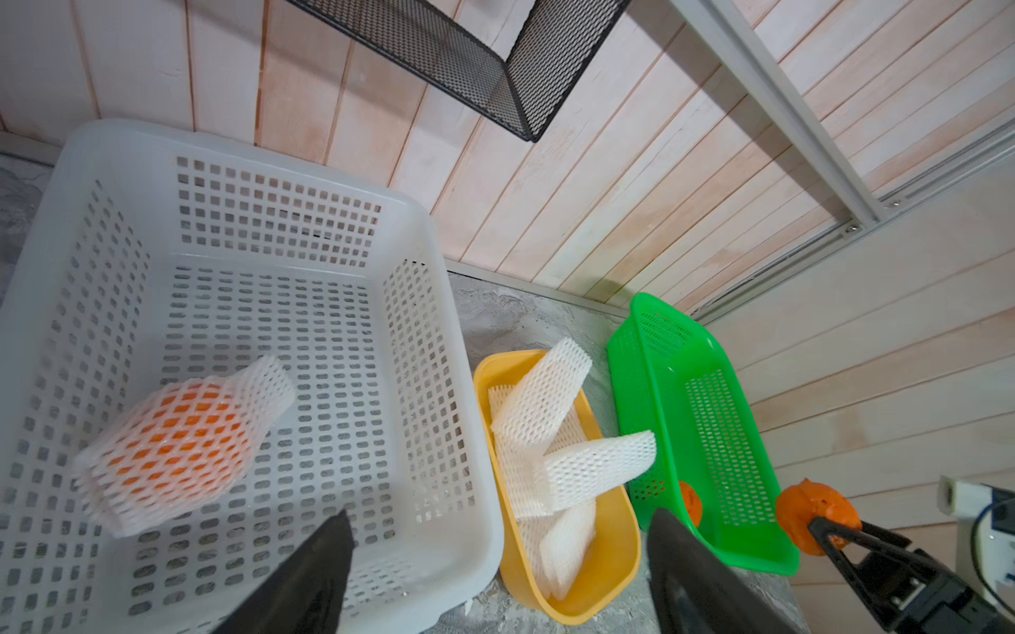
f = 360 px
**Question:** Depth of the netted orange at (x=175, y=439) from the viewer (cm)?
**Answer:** Measured from the camera, the netted orange at (x=175, y=439) is 21.1 cm away.

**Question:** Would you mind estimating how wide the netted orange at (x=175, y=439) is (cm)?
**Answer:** The real width of the netted orange at (x=175, y=439) is roughly 7.3 cm.

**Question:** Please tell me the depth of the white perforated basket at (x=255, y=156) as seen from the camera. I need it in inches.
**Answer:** Looking through the camera, the white perforated basket at (x=255, y=156) is about 11.6 in away.

